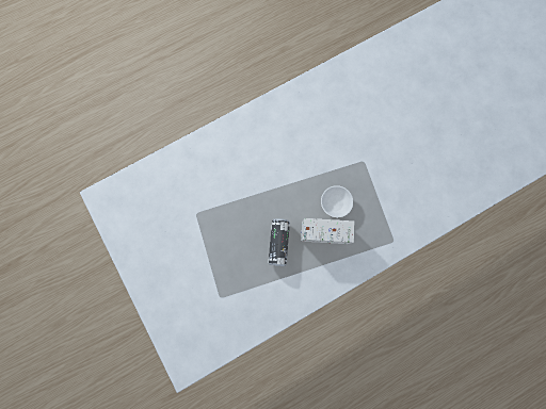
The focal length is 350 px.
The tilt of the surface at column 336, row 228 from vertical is 90 deg.
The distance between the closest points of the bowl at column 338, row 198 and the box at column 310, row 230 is 1.5 cm.
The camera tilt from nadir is 9 deg.
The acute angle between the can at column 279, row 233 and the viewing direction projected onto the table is 6 deg.
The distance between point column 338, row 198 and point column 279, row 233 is 21.7 cm.
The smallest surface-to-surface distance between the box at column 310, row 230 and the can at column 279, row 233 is 3.7 cm.
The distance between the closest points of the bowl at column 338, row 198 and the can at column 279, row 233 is 10.4 cm.
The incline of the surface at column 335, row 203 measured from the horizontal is 1 deg.
